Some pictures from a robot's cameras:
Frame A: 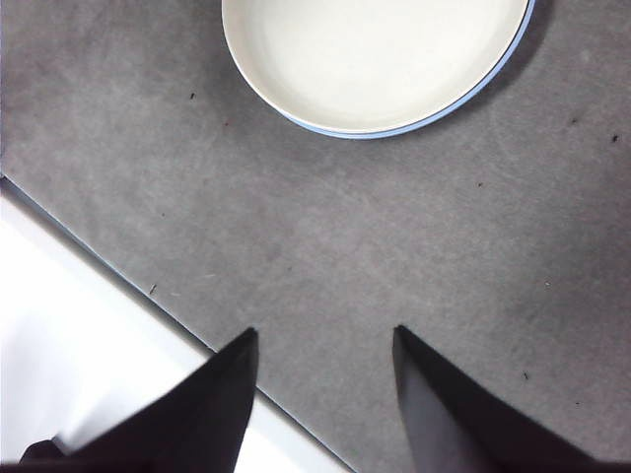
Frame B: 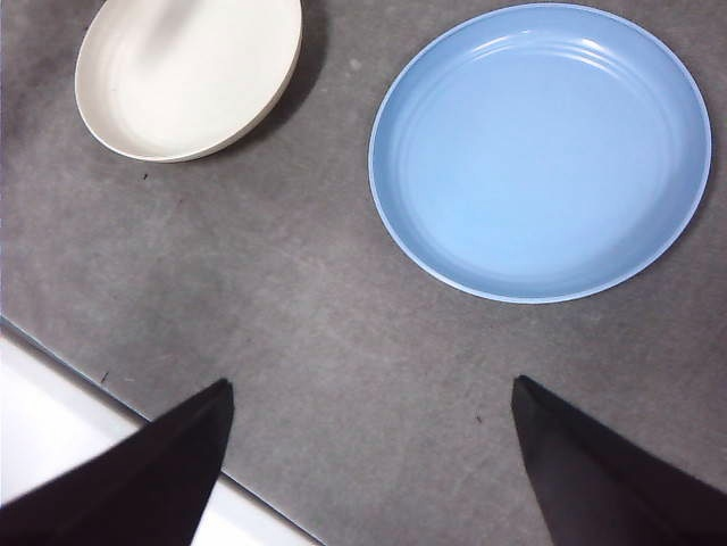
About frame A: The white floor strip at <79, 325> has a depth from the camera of 0.363 m.
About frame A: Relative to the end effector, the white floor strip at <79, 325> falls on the left.
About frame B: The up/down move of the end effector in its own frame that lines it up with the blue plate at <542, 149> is 0.025 m up.
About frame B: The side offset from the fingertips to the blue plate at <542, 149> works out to 0.111 m right.
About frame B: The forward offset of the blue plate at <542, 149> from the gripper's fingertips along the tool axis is 0.240 m.
